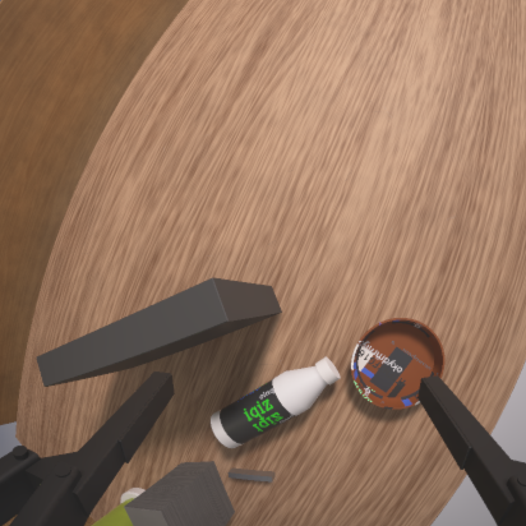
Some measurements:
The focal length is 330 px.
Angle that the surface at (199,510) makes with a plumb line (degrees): 0°
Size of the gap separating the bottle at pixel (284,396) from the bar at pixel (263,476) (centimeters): 5.0cm
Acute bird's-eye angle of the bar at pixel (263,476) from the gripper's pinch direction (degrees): 5°
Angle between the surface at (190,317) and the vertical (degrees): 90°
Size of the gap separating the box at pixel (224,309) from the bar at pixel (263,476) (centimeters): 18.1cm
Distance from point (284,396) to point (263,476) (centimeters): 14.2cm
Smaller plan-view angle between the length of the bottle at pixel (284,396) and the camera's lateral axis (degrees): 34°
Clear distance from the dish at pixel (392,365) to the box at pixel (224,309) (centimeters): 9.7cm
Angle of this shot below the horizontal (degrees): 72°
